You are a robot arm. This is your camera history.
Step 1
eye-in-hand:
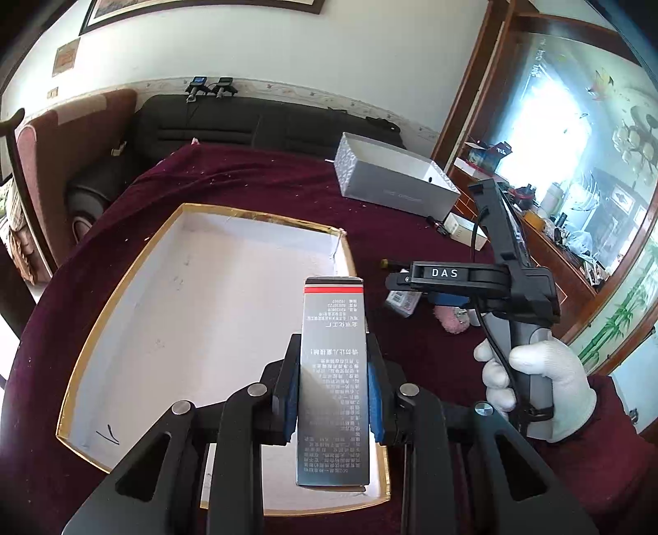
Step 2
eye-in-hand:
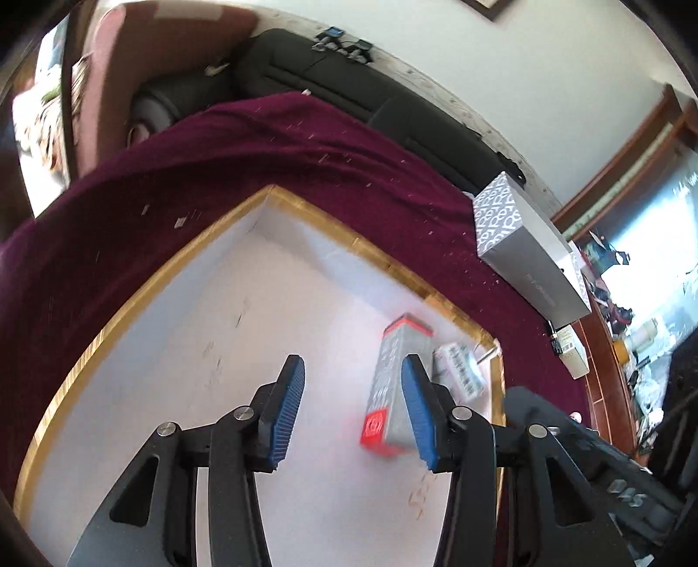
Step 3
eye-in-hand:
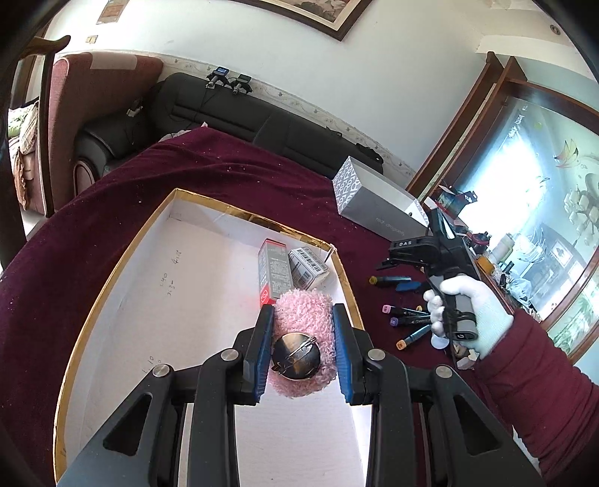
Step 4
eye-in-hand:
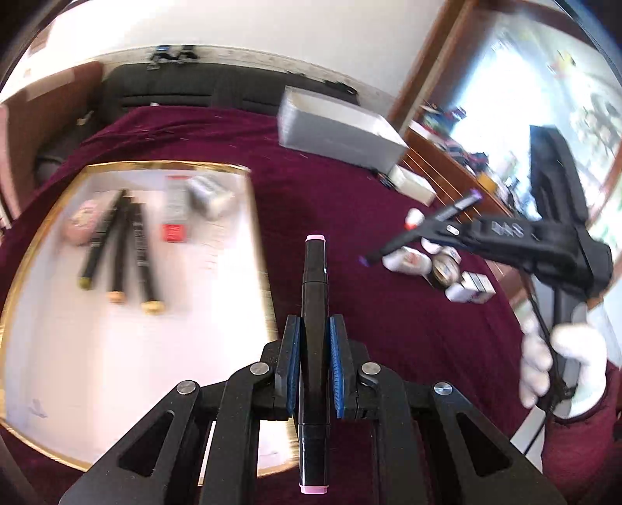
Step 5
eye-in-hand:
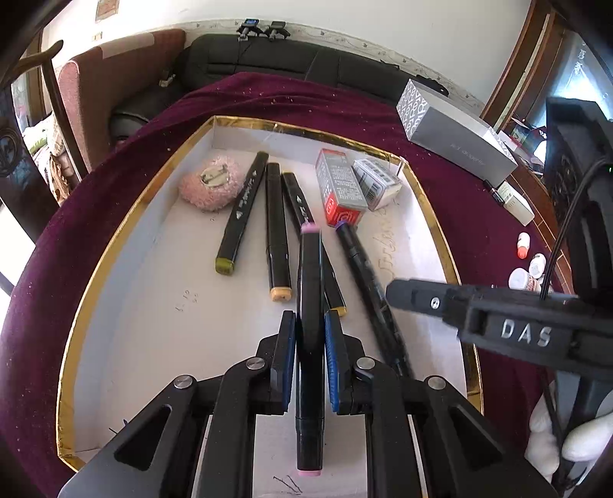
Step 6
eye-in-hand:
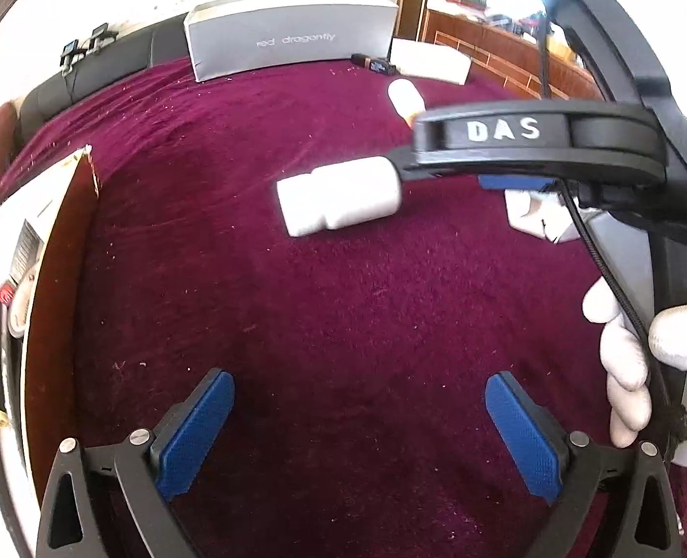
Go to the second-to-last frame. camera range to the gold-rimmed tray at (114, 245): 10.0 cm
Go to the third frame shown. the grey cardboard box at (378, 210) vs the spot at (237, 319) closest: the spot at (237, 319)
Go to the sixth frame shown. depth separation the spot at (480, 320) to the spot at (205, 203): 3.5 cm
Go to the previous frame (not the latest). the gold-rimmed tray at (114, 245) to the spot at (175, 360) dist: 7.5 cm
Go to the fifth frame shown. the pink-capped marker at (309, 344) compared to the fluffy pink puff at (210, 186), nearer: the pink-capped marker
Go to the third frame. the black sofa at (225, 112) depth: 117.5 cm
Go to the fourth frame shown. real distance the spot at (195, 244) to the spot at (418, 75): 181.9 cm
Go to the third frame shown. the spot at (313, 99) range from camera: 139.4 cm
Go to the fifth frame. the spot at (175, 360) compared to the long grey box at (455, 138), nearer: the spot at (175, 360)
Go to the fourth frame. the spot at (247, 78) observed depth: 106.3 cm
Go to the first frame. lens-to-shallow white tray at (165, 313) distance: 20.7 cm
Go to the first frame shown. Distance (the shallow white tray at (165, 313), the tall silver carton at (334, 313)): 19.0 cm
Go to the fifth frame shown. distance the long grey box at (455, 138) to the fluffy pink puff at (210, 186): 46.5 cm
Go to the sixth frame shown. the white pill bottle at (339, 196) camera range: 13.8 cm
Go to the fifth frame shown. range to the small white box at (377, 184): 20.7 cm
